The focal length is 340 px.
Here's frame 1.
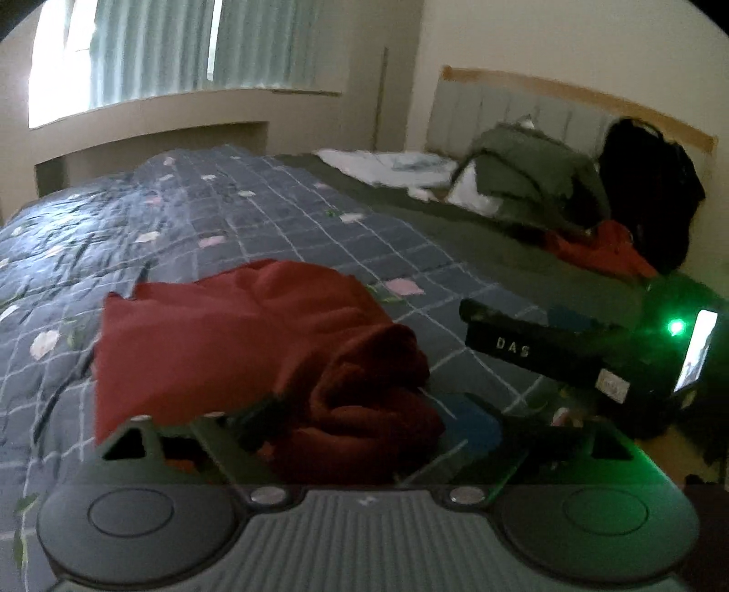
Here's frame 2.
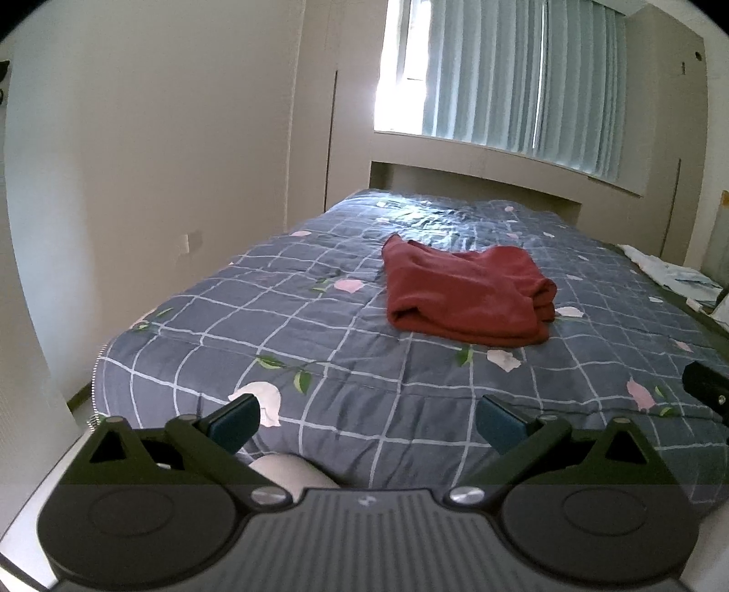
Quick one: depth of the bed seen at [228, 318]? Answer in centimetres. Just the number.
36.0
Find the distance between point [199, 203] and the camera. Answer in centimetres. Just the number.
131.9
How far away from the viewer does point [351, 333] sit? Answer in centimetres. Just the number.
36.2
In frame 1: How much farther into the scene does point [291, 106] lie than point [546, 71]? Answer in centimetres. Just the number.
51.1
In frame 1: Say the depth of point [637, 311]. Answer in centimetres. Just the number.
49.3
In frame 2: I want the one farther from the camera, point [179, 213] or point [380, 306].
point [179, 213]
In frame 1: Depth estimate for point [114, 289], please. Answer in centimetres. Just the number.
34.4
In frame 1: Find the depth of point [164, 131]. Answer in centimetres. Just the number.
145.8
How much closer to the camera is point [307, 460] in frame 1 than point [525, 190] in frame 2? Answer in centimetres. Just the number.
181.4
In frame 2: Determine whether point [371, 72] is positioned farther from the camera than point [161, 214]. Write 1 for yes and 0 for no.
1
